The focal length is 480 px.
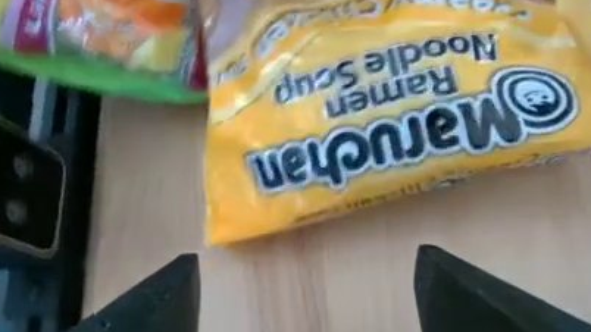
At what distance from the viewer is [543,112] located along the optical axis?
14.3 cm

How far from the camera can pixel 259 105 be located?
0.16m

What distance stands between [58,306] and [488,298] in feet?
0.52

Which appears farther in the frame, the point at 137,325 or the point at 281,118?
the point at 281,118

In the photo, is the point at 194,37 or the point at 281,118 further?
the point at 194,37

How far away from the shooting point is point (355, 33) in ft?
0.52

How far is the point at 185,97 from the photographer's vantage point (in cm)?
18.9

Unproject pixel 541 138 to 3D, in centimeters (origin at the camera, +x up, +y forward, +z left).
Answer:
(0.7, 14.1, -6.9)

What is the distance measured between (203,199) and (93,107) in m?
0.08

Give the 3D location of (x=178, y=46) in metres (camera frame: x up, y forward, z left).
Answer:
(0.046, 0.181, 0.045)

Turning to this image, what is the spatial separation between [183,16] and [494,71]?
112mm

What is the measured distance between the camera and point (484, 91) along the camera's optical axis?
5.73 inches

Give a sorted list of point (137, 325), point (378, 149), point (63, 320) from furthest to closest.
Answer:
1. point (63, 320)
2. point (378, 149)
3. point (137, 325)

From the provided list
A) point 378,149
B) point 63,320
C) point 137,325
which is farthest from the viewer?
point 63,320

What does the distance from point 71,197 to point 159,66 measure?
0.220 feet

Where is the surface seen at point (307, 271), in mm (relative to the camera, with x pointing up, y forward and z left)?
(-37, 168, -4)

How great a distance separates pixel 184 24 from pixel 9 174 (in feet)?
0.28

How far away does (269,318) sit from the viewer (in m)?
0.16

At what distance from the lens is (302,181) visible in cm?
15.3

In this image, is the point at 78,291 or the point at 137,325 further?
the point at 78,291

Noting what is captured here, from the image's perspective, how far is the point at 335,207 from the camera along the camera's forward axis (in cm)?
15.3

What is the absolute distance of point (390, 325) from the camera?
0.513 ft

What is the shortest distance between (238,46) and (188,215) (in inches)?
2.64
